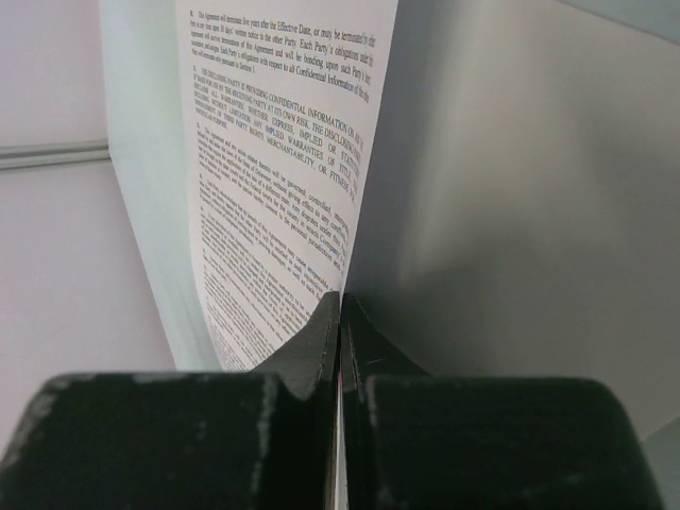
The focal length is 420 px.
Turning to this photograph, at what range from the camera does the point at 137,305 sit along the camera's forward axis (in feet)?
2.262

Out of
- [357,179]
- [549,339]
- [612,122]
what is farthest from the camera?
[357,179]

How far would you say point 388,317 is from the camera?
136 millimetres

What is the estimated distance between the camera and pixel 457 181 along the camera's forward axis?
99mm

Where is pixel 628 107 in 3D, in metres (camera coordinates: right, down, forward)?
(0.046, -0.024, 0.066)

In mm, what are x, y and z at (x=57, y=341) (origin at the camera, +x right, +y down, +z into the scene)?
(-438, 128, 627)

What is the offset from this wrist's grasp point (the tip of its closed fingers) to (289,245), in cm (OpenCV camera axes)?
(-2.4, -2.2, 3.7)

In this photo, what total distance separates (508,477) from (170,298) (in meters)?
0.566

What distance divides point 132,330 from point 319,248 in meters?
0.621

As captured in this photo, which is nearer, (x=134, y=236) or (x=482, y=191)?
(x=482, y=191)

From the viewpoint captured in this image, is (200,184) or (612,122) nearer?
(612,122)

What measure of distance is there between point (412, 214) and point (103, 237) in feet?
2.406

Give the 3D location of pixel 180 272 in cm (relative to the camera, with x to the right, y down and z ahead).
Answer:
(-17.5, 1.6, 44.0)

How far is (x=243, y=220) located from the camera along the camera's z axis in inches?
9.08

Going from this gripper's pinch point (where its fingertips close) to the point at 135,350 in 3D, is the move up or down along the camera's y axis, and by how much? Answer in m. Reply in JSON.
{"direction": "down", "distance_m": 0.132}

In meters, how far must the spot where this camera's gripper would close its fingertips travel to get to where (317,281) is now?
0.025

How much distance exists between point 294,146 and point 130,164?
1.607 feet

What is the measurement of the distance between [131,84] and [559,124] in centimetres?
45.8

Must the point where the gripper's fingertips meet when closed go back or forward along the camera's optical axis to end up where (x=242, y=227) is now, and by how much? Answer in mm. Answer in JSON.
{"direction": "forward", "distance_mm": 83}

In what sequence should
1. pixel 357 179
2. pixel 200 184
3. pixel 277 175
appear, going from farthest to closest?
pixel 200 184 > pixel 277 175 > pixel 357 179

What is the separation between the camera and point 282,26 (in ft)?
0.505

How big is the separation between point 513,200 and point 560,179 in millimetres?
11

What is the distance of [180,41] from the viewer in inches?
9.93

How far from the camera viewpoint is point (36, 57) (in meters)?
0.524

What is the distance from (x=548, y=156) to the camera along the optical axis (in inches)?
3.08

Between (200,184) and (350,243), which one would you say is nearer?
(350,243)

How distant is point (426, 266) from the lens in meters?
0.115
